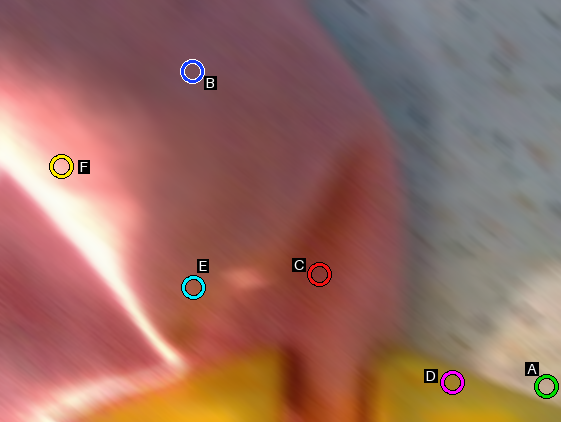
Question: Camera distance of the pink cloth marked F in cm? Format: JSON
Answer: {"estimate_cm": 7.4}

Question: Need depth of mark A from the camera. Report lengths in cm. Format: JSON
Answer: {"estimate_cm": 8.8}

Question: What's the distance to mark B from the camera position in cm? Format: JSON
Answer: {"estimate_cm": 7.4}

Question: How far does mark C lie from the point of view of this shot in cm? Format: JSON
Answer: {"estimate_cm": 8.5}

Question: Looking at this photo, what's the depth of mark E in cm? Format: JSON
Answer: {"estimate_cm": 8.1}

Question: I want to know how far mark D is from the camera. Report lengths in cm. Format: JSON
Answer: {"estimate_cm": 7.8}

